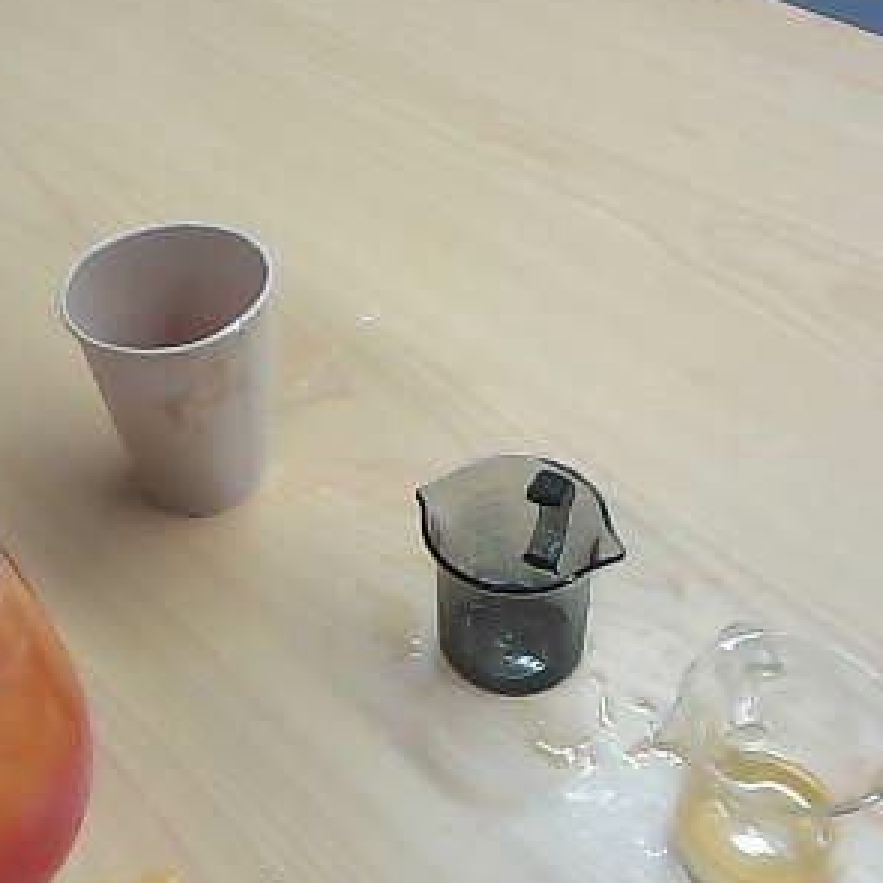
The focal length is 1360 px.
Operator: What distance separates the paper cup from the camera (centimetres)? No need to be exact. Tell me briefly.
Robot: Estimated at 51 cm.
Operator: what length is the paper cup
I need it in centimetres. No need to be exact. Tell me briefly.
Robot: around 11 cm
Operator: What's the paper cup's width (centimetres)? No need to be exact. Answer in a sentence.
Robot: My estimate is 6 cm.
